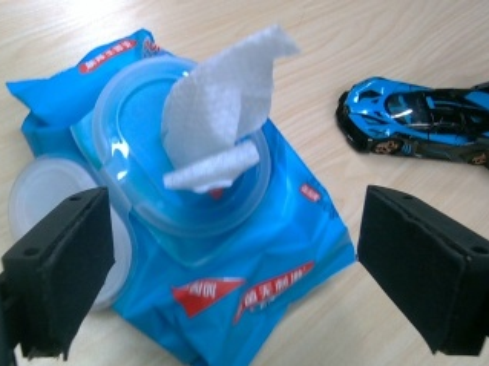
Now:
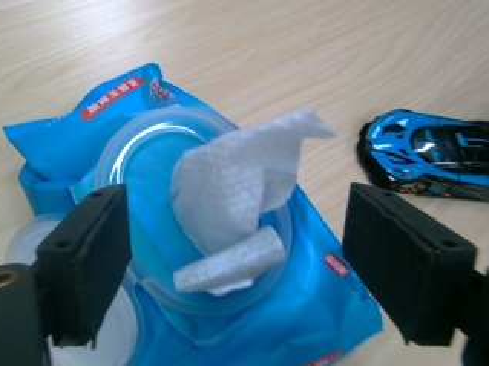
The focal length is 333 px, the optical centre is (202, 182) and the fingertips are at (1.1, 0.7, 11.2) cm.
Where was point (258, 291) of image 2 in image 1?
[241, 213]
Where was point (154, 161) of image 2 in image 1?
[146, 102]
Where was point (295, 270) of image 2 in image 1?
[273, 198]
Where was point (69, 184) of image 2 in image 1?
[69, 124]
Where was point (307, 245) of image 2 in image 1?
[284, 179]
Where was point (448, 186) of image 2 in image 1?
[418, 144]
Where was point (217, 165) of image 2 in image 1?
[200, 85]
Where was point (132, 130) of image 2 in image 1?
[126, 77]
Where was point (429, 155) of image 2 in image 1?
[402, 118]
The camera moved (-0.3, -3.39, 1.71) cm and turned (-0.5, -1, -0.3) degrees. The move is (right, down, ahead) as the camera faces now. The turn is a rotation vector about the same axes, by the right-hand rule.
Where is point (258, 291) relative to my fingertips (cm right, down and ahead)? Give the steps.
Same point in image 1: (241, 213)
Lens distortion: small
With the camera's turn undone = (241, 213) rotated by (0.5, 1, 0.3) degrees = (247, 210)
Shift in y = 210 - 291 = -81 px
Pixels from centre = 210 - 182 = 28 px
Depth = (focal length × move down - pixels from centre × move ahead) / shift = (333 × (-3.39) - 28 × 1.71) / (-81) = (-1128.87 - 47.88) / (-81) = -1176.75 / (-81) = 14.5 cm
Right of the camera = (x - centre x) × depth / focal length = (258 - 202) × 14.5 / 333 = 2.4 cm
Down from the camera = (y - centre y) × depth / focal length = (291 - 182) × 14.5 / 333 = 4.7 cm
Offset = (right, down, depth) - fingertips = (2.4, 4.7, 14.5) - (1.1, 0.7, 11.2) = (1.3, 4.0, 3.3) cm
Would closing now pinch that exact spot? no
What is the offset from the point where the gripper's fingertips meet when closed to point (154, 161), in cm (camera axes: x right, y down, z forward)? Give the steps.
Same point in image 1: (146, 102)
Lens distortion: small
With the camera's turn undone = (146, 102) rotated by (0.5, 1, 0.3) degrees = (152, 99)
Shift in y = 99 - 161 = -62 px
Pixels from centre = 99 - 182 = -83 px
Depth = (focal length × move down - pixels from centre × move ahead) / shift = (333 × (-3.39) - (-83) × 1.71) / (-62) = (-1128.87 - (-141.93)) / (-62) = -986.94 / (-62) = 15.9 cm
Right of the camera = (x - centre x) × depth / focal length = (154 - 202) × 15.9 / 333 = -2.3 cm
Down from the camera = (y - centre y) × depth / focal length = (161 - 182) × 15.9 / 333 = -1.0 cm
Offset = (right, down, depth) - fingertips = (-2.3, -1.0, 15.9) - (1.1, 0.7, 11.2) = (-3.4, -1.7, 4.7) cm
Would closing now pinch that exact spot? no
